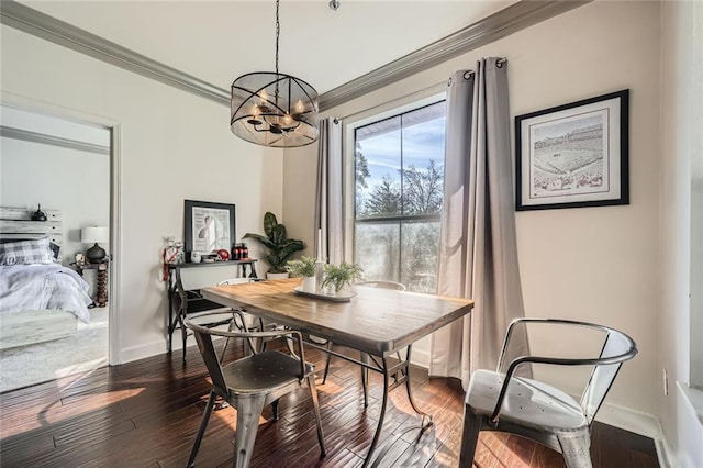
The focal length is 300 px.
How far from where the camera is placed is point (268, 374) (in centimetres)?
156

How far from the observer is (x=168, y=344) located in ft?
10.2

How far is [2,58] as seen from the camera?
7.45 ft

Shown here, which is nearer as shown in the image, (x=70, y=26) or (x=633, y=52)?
(x=633, y=52)

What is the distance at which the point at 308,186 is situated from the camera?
3.86 m

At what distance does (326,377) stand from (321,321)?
1377mm

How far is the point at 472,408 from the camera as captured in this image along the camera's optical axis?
1221 mm

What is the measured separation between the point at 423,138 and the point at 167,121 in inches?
105

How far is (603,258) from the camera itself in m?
1.94

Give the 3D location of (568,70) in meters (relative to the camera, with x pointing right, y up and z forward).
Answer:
(1.52, 1.14, 2.08)

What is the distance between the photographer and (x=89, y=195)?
549cm

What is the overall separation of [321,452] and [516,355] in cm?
149

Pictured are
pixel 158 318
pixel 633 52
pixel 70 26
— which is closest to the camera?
pixel 633 52

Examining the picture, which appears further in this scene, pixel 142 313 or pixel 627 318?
pixel 142 313

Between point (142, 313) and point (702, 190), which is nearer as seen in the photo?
point (702, 190)

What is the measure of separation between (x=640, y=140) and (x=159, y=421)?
3.50m

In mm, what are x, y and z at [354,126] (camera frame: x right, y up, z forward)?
(33, 1280, 3555)

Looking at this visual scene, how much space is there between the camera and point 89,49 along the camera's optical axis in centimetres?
262

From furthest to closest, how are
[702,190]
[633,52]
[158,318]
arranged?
[158,318] → [633,52] → [702,190]

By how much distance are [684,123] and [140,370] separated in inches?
157

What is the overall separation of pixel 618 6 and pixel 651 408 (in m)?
2.50

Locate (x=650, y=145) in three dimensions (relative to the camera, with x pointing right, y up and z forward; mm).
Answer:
(1808, 534, 1796)

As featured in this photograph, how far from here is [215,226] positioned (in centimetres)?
351
